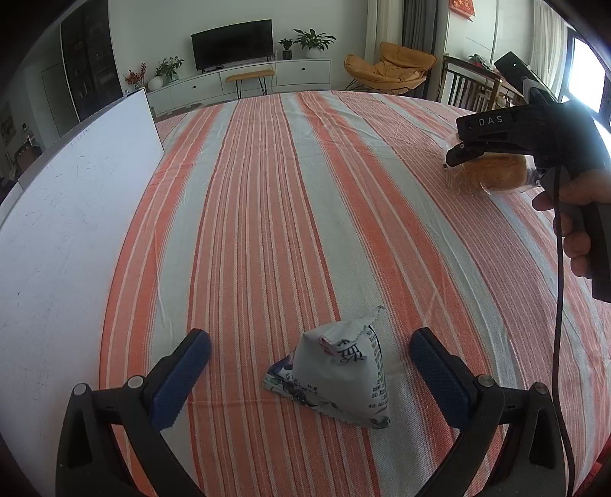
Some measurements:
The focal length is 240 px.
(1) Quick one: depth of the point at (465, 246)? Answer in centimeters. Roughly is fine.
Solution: 15 cm.
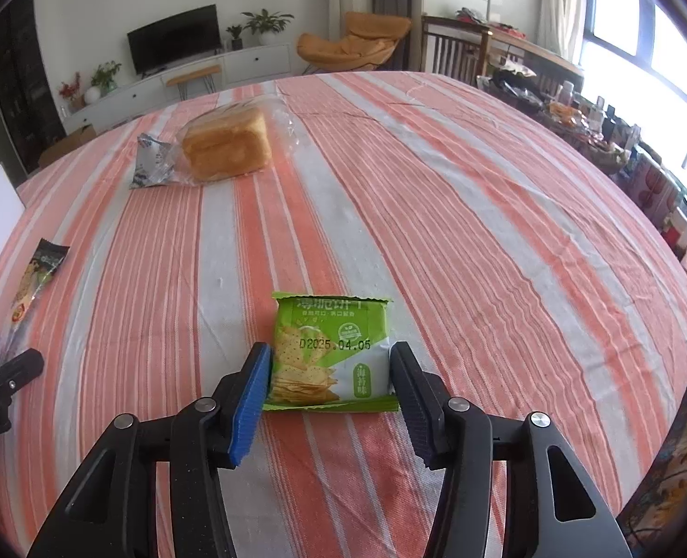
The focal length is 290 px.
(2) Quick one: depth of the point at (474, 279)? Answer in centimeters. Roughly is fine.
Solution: 16 cm.
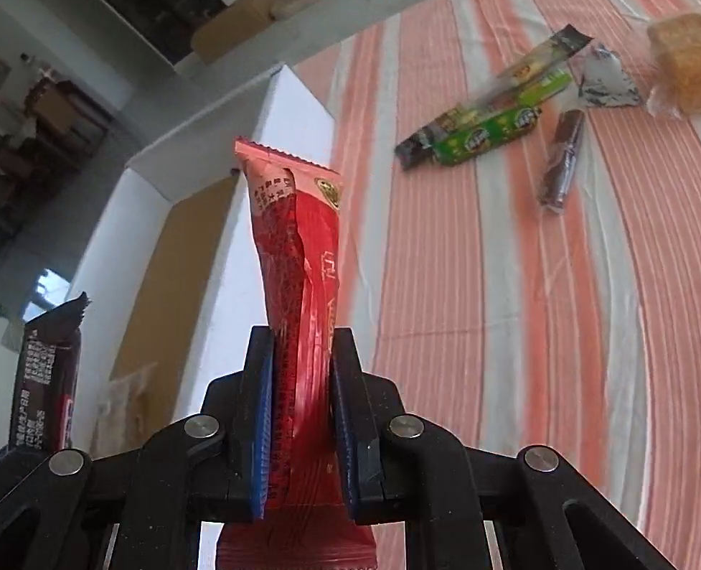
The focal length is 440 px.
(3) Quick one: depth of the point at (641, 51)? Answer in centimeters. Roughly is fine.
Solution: 30 cm.
